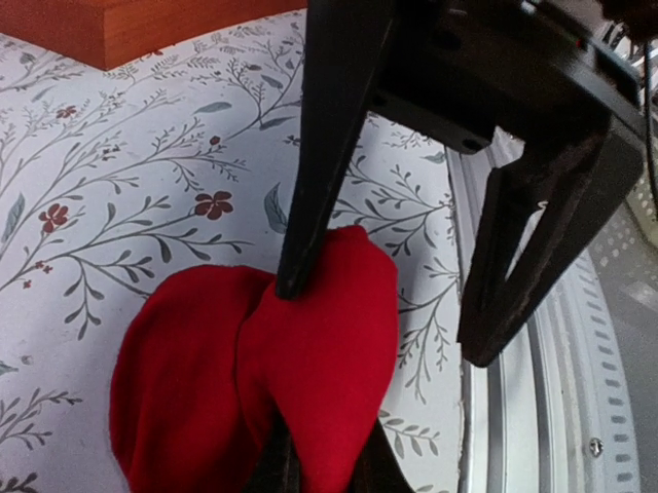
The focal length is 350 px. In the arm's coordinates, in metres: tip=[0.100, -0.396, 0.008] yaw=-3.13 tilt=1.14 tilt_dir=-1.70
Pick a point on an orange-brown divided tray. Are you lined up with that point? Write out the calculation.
Orange-brown divided tray: pixel (101, 33)
Where the gripper would land if lowered straight down: (327, 418)
Gap right in the picture ~ -0.165 m
Gap up in the picture ~ 0.202 m
Picture right, in the arm's axes = (cos(yaw), sin(yaw)) = (cos(-3.13), sin(-3.13)) = (-1.000, -0.012)
Picture up, in the arm's axes = (-sin(yaw), cos(yaw)) = (0.012, -1.000)
Move = gap right * picture right + gap up * picture up = -0.165 * (-1.000, -0.012) + 0.202 * (0.012, -1.000) = (0.167, -0.200) m
Target = tip + move = (0.100, -0.396) + (0.167, -0.200) = (0.267, -0.596) m
Distance to move = sqrt(0.167**2 + (-0.200)**2) = 0.261 m
Lined up (within 0.02 m)? 0.261 >= 0.02, so no
